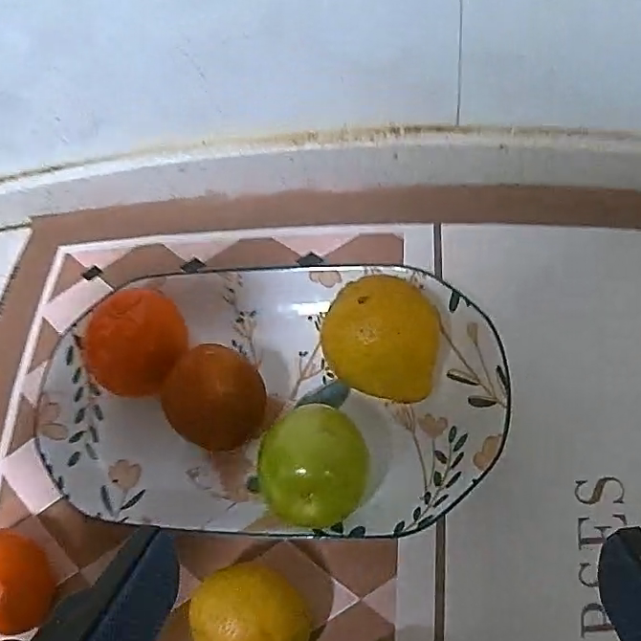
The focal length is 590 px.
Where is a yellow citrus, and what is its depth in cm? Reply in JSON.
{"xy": [380, 338], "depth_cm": 28.6}
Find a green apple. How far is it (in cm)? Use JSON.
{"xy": [312, 464], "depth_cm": 26.0}
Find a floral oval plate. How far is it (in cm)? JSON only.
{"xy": [475, 412], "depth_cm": 31.3}
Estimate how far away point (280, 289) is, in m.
0.35
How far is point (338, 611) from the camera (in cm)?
28.9
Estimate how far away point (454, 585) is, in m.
0.29
